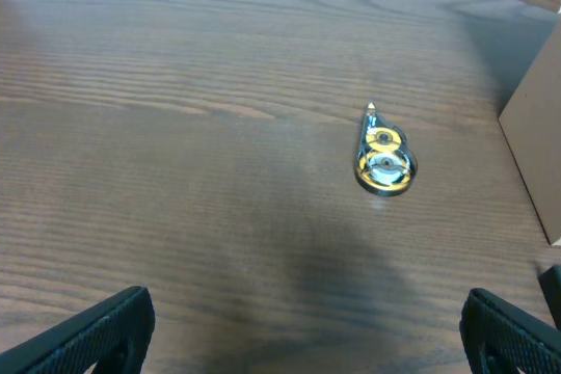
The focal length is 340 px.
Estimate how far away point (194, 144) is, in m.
0.281
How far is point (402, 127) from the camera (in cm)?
30.2
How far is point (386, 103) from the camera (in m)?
0.321
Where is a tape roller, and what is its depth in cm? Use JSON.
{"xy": [386, 164], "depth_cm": 25.8}
